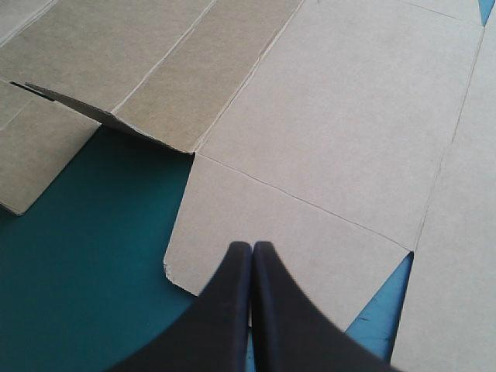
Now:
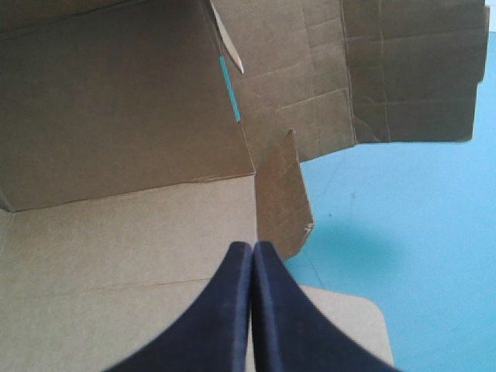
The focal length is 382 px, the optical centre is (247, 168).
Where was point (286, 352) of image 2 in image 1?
on the gripper
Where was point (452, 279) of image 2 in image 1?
out of view
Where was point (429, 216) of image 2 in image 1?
out of view
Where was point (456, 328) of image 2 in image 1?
out of view
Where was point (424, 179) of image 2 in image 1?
out of view
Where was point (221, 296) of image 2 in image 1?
on the gripper
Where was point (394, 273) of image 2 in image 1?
out of view
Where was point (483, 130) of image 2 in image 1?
out of view
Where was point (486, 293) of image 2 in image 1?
out of view
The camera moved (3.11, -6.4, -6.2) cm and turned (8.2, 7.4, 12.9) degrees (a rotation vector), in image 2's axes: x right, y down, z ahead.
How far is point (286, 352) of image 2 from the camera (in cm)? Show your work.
Same point in image 1: it moves with the camera, so can't triangulate
Depth ≈ 6.5 cm
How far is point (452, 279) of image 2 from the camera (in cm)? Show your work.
Same point in image 1: out of view, so can't triangulate
Depth ≈ 35.7 cm
